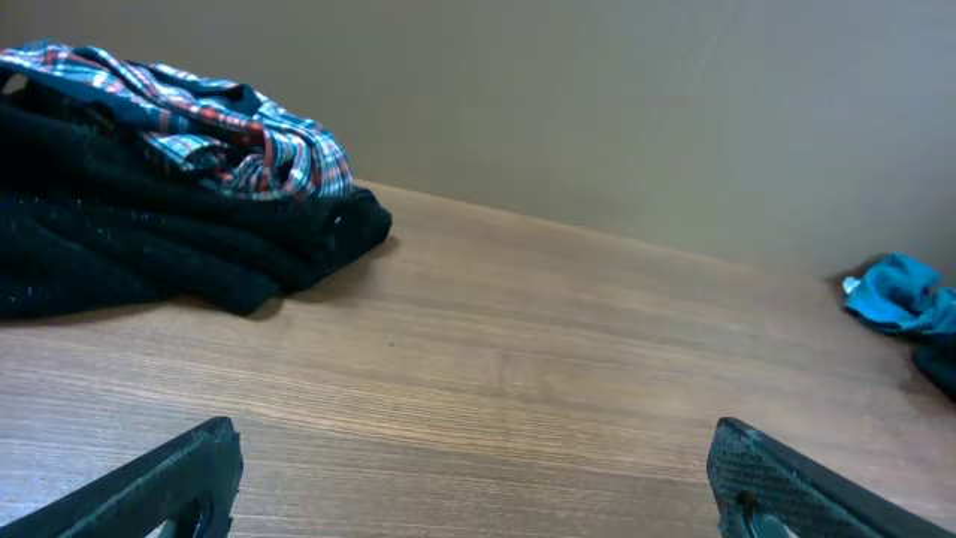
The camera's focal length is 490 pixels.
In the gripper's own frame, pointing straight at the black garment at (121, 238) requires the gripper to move down.
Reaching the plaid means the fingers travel 0.20 m left, 0.01 m up and 0.29 m forward.
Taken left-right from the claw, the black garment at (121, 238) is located 0.23 m left.
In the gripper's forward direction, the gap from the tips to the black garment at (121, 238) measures 0.22 m.
